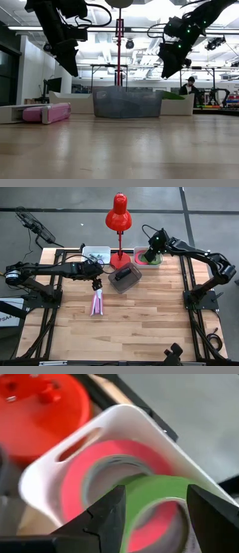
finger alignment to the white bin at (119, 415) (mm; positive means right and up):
-35, 24
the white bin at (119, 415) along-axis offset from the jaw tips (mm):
127
